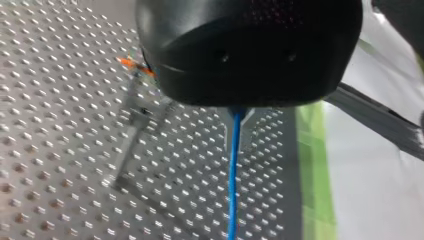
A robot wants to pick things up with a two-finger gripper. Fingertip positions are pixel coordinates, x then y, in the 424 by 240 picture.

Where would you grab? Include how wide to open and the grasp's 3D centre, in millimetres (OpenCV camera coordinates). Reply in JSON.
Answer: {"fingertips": [[125, 120], [158, 94]], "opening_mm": 36, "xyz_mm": [-51, -16, 213]}

